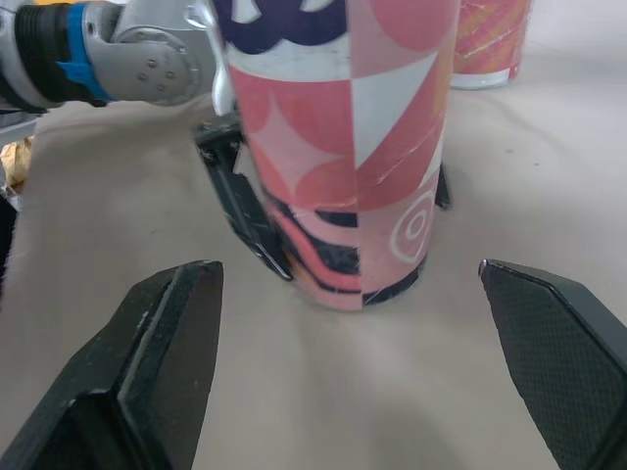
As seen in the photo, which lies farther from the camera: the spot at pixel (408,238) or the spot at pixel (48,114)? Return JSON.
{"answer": "spot at pixel (48,114)"}
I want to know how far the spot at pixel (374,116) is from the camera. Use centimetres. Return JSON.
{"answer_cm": 9.6}
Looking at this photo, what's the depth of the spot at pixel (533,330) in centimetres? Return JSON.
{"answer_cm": 7.9}
